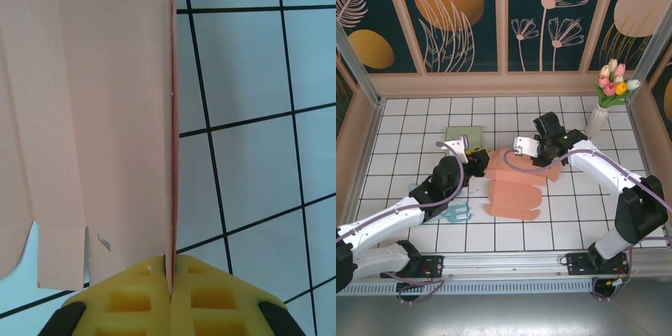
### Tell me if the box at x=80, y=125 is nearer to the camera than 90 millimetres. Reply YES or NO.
NO.

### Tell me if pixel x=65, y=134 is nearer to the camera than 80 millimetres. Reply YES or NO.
NO.

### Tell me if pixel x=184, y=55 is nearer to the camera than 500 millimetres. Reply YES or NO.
YES.

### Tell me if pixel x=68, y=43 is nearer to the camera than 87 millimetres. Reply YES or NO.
NO.

